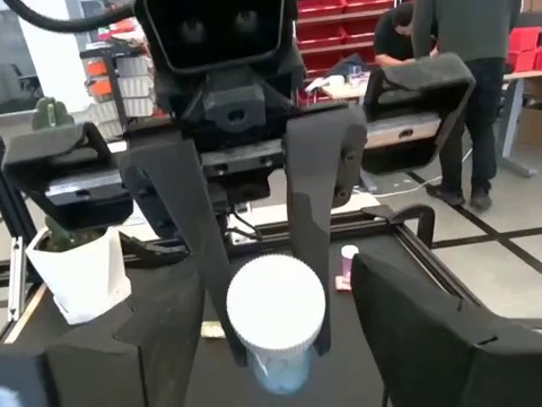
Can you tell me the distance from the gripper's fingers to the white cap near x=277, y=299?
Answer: roughly 0.010 meters
